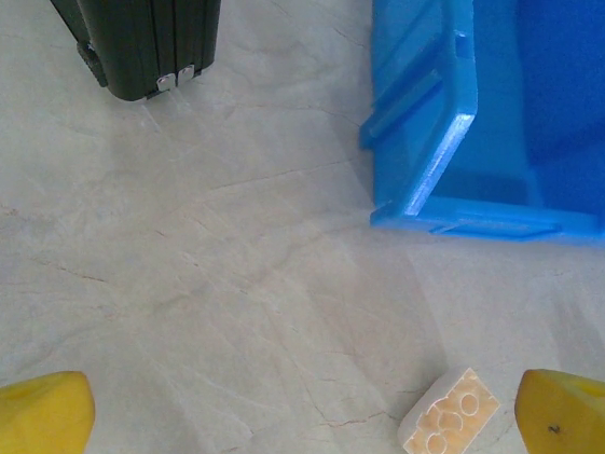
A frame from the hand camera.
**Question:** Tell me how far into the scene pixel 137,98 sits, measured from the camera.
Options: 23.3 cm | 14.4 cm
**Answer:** 23.3 cm

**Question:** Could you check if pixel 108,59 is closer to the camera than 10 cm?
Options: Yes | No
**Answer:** No

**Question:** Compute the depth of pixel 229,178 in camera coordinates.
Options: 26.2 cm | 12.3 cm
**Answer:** 26.2 cm

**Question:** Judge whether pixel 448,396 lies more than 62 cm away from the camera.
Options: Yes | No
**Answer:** No

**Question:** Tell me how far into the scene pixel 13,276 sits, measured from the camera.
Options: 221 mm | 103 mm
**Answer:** 221 mm

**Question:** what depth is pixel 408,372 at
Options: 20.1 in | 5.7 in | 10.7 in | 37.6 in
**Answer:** 10.7 in

